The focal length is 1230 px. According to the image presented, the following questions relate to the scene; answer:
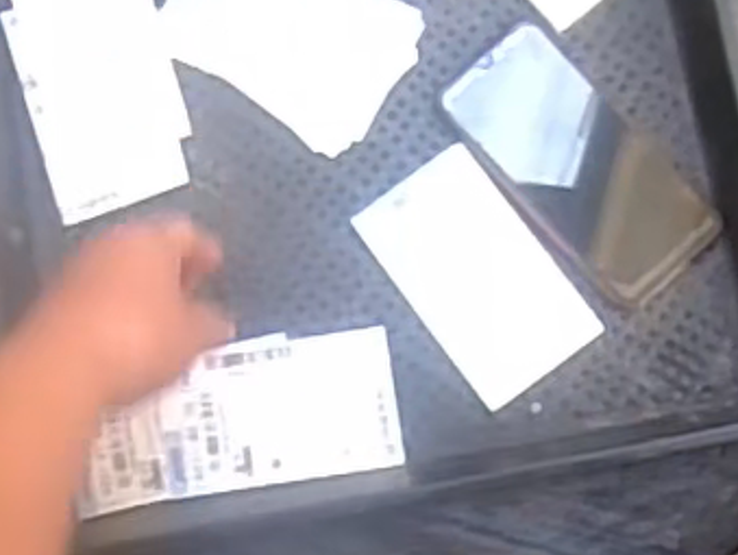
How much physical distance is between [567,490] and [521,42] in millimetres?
253

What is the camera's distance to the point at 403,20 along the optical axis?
69.4 centimetres

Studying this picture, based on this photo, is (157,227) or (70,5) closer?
(157,227)

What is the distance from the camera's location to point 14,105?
2.274 feet

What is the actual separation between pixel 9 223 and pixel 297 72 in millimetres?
180

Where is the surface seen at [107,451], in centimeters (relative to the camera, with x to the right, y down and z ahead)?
(-14.4, 9.6, 67.8)

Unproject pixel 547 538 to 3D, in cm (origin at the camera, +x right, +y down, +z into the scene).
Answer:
(10.0, 14.6, 69.4)

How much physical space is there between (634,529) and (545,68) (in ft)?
0.855

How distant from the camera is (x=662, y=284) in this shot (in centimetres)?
69.1

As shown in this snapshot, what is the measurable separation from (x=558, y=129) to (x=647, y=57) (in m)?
0.065

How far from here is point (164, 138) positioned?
0.694 m

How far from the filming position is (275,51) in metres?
0.696

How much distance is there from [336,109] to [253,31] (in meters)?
0.066

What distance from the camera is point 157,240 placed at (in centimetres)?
53.2

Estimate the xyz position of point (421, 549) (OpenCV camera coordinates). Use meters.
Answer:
(0.029, 0.152, 0.694)

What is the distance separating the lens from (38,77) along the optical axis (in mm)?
697

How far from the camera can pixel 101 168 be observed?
69.2cm

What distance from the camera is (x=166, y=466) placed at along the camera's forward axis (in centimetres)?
67.4

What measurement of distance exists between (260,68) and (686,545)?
1.161 feet

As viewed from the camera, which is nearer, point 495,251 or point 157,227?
point 157,227
